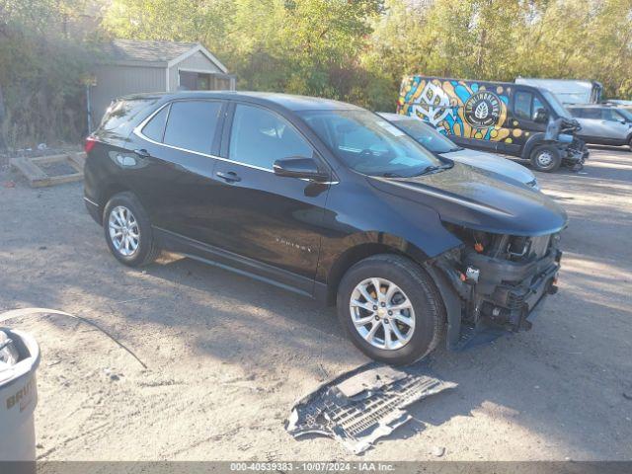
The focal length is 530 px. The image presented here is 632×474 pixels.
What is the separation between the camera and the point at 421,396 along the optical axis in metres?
3.39

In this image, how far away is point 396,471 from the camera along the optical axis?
2.79 metres

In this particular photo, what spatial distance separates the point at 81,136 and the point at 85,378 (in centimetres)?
1377

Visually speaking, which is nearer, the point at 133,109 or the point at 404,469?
the point at 404,469

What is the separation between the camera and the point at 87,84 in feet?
50.0

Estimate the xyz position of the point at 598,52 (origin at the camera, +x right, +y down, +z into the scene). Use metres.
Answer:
(17.37, -11.31, 32.53)

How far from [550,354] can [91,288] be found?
13.1 feet

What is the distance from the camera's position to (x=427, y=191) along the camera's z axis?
3.78 meters

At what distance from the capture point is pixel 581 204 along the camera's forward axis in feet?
33.1

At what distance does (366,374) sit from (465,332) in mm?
738

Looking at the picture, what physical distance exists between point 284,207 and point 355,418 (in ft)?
5.50

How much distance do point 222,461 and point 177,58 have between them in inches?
611

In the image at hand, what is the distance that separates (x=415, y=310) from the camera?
3.56m

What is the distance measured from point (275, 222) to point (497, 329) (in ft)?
6.03

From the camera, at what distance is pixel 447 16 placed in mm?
25609

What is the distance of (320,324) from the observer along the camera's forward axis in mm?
4426

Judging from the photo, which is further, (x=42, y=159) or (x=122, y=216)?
(x=42, y=159)

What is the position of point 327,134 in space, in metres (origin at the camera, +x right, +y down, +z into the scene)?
(0.09, -0.81, 4.19)

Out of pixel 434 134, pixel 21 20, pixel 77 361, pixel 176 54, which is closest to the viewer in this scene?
pixel 77 361

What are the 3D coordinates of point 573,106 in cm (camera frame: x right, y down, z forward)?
(1009, -513, 2078)

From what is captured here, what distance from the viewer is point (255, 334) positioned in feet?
13.8

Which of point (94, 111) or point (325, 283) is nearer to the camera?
point (325, 283)

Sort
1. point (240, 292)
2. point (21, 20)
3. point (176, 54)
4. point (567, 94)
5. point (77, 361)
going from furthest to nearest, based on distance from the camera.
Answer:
point (567, 94) → point (176, 54) → point (21, 20) → point (240, 292) → point (77, 361)
